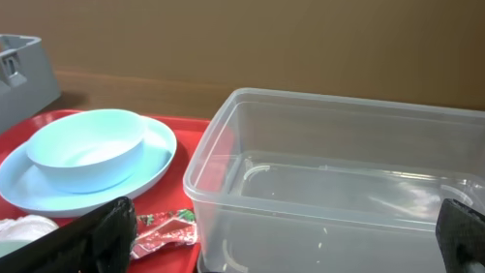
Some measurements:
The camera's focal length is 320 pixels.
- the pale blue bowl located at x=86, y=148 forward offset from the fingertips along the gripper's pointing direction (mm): 266
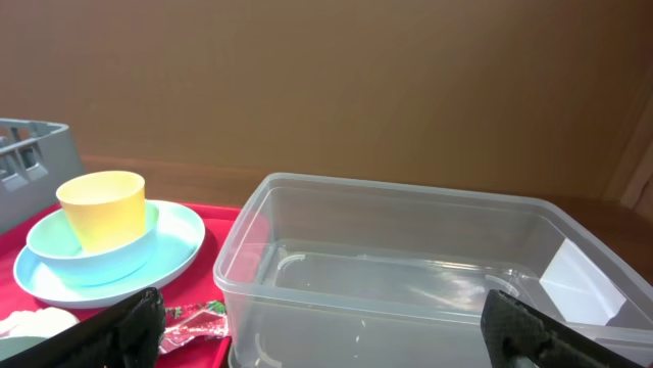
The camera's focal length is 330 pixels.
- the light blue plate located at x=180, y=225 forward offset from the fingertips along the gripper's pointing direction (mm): 288
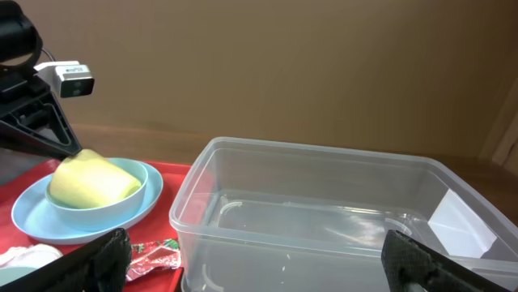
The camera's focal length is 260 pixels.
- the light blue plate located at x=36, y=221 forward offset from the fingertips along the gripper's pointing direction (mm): 184
